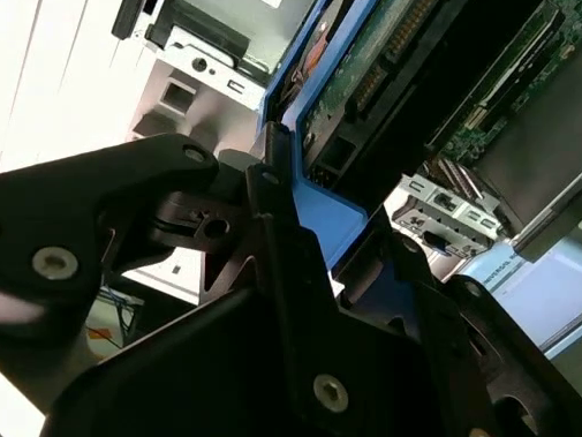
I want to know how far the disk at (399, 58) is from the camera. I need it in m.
About 0.120 meters.

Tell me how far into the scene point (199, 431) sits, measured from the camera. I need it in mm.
About 61 millimeters.

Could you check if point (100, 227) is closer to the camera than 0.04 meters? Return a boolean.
false

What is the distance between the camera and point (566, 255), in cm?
Maybe 54.5 centimeters.

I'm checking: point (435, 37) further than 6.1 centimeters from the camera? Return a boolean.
true

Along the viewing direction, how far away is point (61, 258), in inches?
About 2.7 inches.

